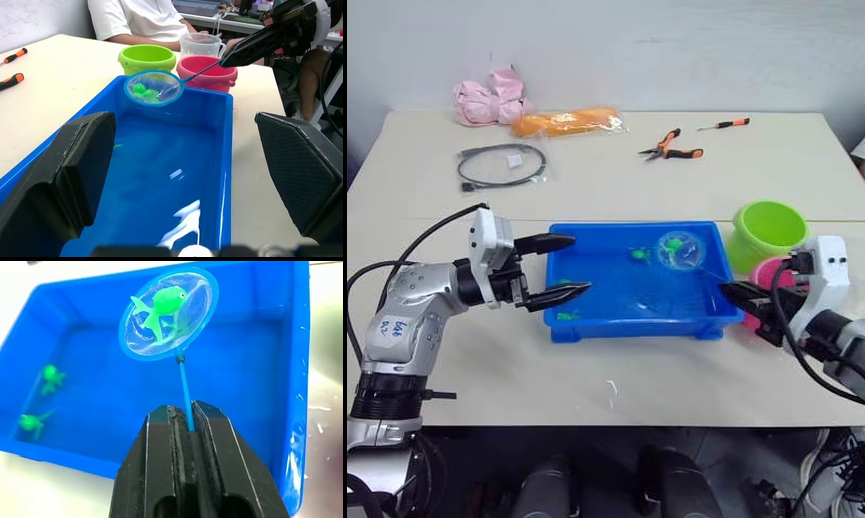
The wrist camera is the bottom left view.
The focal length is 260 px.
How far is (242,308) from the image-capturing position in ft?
0.819

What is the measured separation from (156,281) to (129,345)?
5.6 cm

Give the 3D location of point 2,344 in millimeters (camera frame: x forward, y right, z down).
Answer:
(280, -191, -51)

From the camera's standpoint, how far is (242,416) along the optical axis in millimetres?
221

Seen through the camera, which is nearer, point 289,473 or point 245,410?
point 289,473

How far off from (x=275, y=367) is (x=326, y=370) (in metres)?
0.042

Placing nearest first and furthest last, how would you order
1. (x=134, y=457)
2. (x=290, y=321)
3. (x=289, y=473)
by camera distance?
(x=134, y=457)
(x=289, y=473)
(x=290, y=321)

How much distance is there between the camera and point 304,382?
0.161 metres

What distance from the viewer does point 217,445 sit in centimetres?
6.5

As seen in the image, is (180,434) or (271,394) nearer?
(180,434)

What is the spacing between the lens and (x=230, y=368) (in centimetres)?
24.2

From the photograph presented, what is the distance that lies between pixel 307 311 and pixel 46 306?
0.937ft

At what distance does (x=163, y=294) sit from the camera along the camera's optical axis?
184mm

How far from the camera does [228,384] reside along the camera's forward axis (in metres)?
0.236

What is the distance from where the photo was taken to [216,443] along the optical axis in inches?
2.59

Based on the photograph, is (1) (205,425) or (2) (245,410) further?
(2) (245,410)

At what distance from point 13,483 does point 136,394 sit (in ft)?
0.560

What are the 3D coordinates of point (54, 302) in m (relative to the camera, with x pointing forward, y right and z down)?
(0.311, -0.146, -0.108)

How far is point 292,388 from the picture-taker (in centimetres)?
16.1

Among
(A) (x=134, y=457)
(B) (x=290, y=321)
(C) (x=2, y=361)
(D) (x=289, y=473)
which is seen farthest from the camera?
(C) (x=2, y=361)

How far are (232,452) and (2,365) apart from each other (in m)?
0.296

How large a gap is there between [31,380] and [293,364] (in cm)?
28.7

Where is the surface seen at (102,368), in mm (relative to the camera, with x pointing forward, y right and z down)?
(301, -82, -25)
